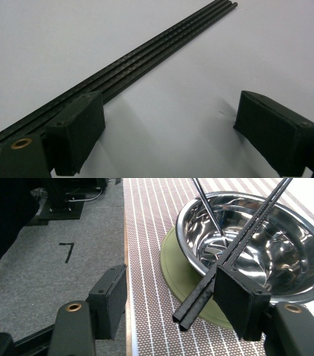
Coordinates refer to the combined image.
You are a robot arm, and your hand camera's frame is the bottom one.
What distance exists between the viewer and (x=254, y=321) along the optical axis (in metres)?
0.069

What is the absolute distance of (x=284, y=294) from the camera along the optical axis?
0.394 ft

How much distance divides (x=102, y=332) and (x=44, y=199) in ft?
5.430

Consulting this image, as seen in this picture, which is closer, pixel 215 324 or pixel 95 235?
pixel 215 324

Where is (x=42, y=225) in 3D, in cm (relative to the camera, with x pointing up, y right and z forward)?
(30.6, -83.6, 116.4)

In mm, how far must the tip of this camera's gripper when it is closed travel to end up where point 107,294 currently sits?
54

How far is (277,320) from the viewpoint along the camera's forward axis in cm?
6.0

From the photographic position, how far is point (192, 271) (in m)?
0.176

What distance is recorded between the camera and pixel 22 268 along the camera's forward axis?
959mm

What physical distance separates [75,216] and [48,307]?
696 mm

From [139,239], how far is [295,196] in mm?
283

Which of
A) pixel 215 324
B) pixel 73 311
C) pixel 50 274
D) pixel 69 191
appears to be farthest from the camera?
pixel 69 191

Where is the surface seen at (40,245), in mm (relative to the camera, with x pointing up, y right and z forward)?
(146, -777, 1061)

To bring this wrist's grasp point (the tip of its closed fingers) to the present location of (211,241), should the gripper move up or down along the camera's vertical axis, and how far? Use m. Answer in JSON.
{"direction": "up", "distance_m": 0.038}

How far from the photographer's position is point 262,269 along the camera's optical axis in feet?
0.590

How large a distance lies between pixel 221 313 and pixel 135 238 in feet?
0.440

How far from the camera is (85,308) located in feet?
0.214

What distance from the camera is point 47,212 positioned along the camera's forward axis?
1.220 m

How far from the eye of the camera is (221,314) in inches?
5.94

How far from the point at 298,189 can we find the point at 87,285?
3.034ft

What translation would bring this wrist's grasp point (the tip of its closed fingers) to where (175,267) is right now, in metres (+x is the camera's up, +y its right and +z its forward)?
(0.007, 0.010, 0.066)

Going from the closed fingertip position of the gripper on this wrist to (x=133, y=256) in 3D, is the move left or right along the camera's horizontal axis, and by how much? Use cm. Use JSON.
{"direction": "left", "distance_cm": 3.8}

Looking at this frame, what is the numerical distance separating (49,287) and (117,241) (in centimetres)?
48.3

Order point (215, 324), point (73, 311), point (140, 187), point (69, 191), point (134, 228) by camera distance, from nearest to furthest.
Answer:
point (73, 311)
point (215, 324)
point (134, 228)
point (140, 187)
point (69, 191)

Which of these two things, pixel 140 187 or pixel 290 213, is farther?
pixel 140 187

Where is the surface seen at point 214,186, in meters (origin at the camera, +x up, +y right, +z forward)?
(0.144, 0.103, 0.285)

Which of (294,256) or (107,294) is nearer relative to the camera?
(107,294)
